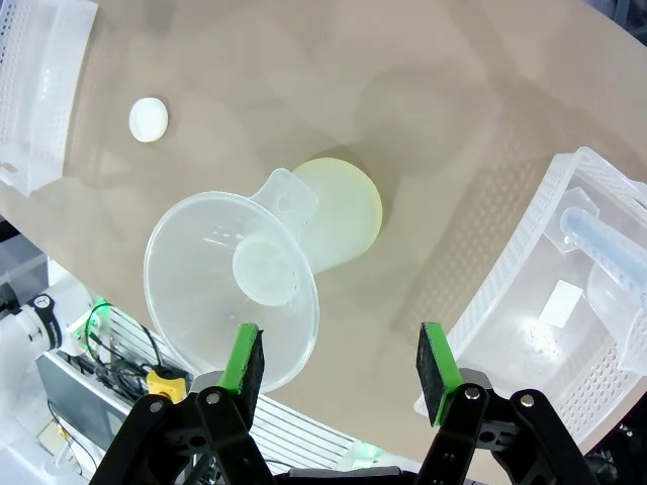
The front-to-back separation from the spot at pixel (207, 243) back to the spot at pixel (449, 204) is 5.6 in.
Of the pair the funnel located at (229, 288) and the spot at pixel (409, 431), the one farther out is the spot at pixel (409, 431).
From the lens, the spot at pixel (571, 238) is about 11.0 in away.
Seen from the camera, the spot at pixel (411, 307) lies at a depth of 15.0 in.
